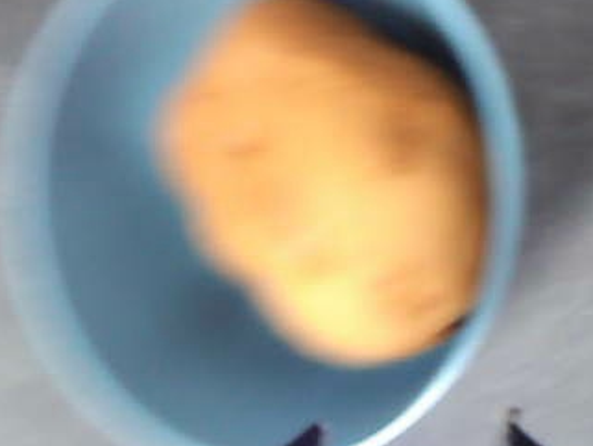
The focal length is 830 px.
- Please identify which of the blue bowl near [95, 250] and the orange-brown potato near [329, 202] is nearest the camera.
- the orange-brown potato
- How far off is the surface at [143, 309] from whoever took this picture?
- 228mm
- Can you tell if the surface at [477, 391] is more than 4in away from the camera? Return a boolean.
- true
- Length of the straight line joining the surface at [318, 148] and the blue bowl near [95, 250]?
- 76mm
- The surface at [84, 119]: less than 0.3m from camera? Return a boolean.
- true
